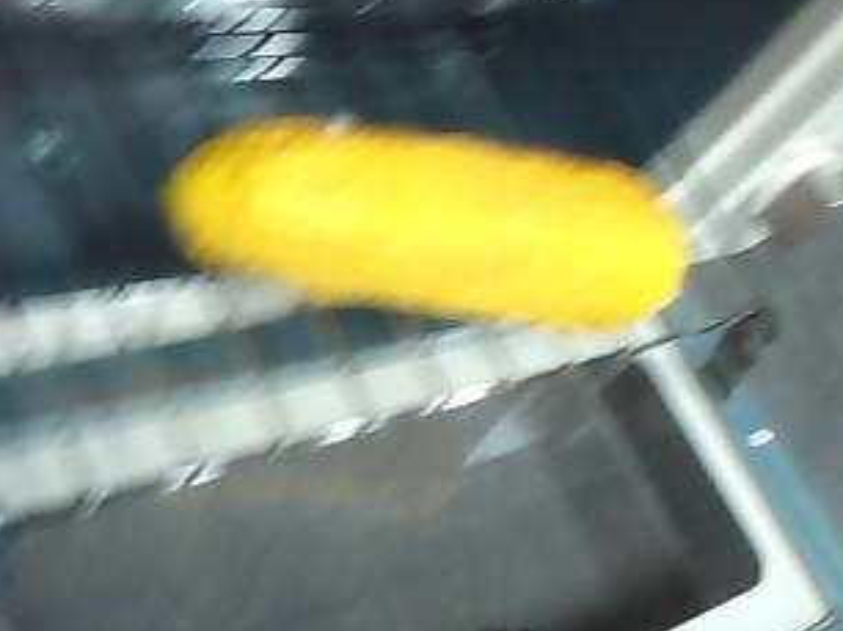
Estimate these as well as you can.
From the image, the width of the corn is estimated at 0.044 m.
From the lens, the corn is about 0.297 m away.
